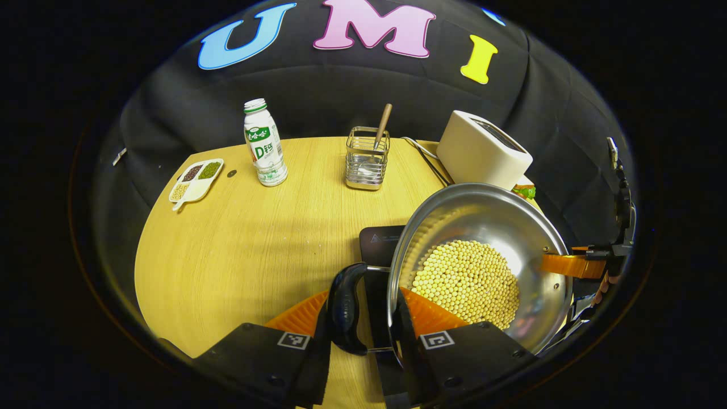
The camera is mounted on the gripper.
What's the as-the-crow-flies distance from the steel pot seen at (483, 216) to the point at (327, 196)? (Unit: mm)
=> 273 millimetres or so.
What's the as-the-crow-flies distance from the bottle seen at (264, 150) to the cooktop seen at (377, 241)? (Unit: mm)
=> 265 millimetres or so.
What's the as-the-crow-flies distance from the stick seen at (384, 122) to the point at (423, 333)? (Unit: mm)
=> 373 millimetres or so.
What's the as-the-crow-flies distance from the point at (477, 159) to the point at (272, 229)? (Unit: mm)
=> 411 millimetres or so.
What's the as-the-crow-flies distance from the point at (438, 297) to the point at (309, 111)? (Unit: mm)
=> 616 millimetres or so.
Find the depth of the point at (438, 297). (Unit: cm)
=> Looks like 17.0 centimetres.
